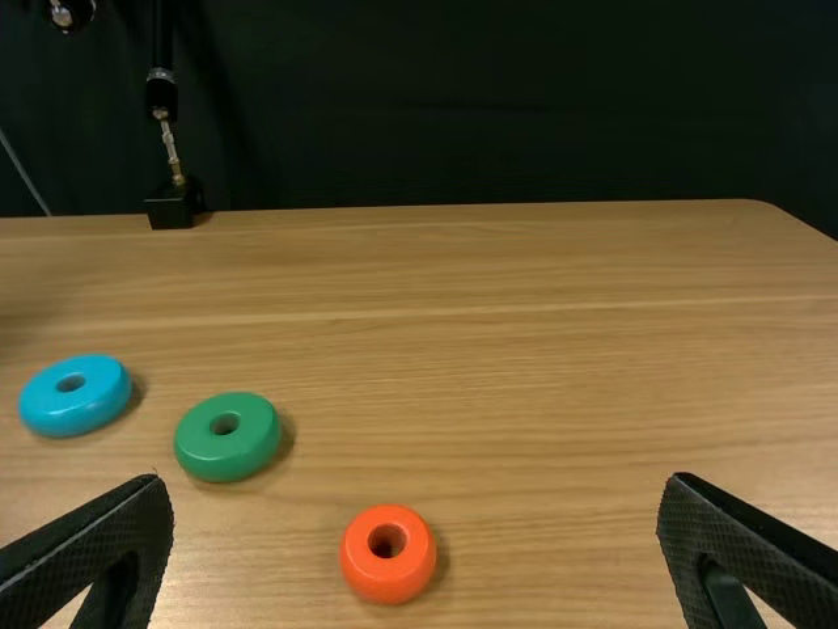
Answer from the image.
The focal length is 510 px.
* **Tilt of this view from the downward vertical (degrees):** 57
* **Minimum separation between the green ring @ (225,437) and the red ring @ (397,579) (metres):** 0.069
